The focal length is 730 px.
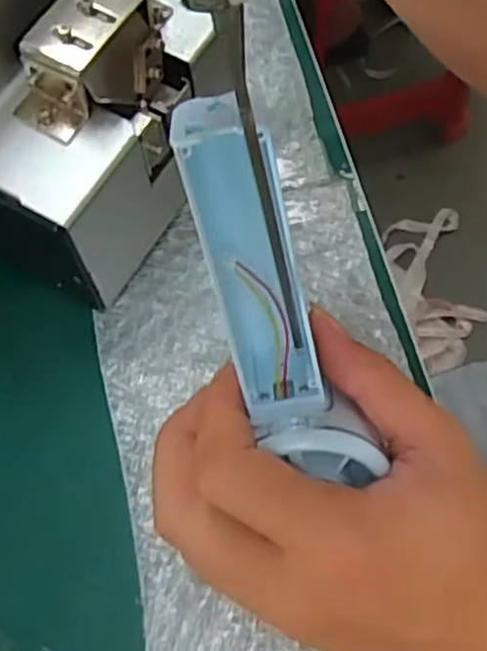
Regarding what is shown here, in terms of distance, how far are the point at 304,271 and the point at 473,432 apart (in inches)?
7.43

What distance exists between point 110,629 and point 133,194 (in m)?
0.167

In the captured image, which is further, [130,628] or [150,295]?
[150,295]

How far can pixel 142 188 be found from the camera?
0.296 meters

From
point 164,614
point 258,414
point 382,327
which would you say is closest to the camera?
point 258,414

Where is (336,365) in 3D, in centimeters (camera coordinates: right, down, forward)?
(3.1, 1.3, 23.9)

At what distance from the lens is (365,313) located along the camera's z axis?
1.029ft

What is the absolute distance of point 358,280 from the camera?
323mm

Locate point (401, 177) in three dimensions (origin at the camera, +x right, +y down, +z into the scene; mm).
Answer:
(268, -251, 1208)

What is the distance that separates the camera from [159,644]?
27.1cm

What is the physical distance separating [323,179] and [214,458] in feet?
0.587

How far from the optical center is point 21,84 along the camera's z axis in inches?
10.28

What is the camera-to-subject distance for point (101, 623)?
0.282 metres

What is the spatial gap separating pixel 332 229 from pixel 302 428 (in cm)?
13.3

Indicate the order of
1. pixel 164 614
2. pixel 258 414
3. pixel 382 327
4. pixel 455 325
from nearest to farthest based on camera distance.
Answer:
pixel 258 414 < pixel 164 614 < pixel 382 327 < pixel 455 325

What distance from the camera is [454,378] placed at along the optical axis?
0.497 metres

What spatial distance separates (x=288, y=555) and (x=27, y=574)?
126 millimetres

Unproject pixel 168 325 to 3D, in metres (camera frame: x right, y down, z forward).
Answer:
(-0.032, 0.000, 0.311)

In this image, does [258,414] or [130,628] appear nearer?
[258,414]

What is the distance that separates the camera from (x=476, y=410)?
0.455 meters

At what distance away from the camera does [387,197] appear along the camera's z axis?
4.009ft

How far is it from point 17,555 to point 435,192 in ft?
3.430

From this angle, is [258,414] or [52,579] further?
[52,579]
